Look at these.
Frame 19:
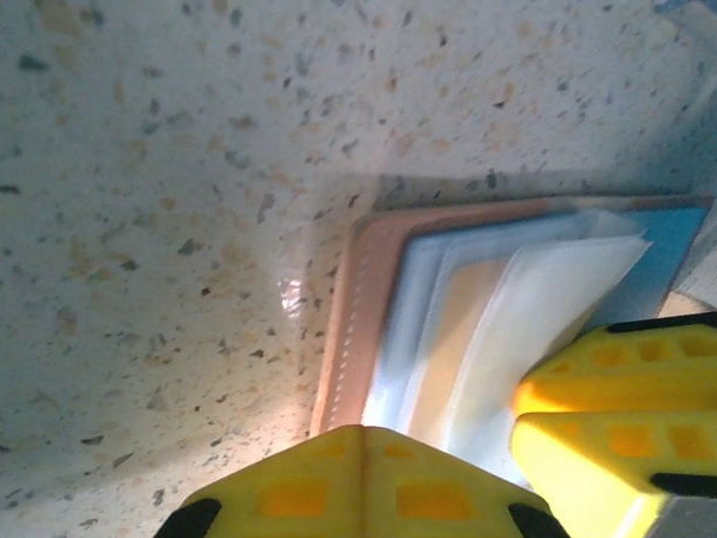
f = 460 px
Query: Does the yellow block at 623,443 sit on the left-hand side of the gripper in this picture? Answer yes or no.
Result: No.
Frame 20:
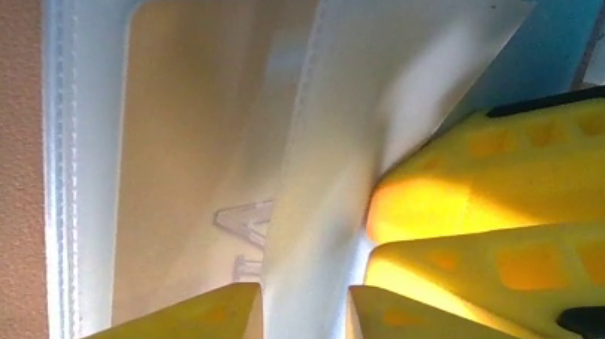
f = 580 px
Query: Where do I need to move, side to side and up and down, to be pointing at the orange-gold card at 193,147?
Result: 1.8 cm to the left; 2.4 cm up.
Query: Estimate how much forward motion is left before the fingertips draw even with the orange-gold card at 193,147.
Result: Around 1.1 cm.
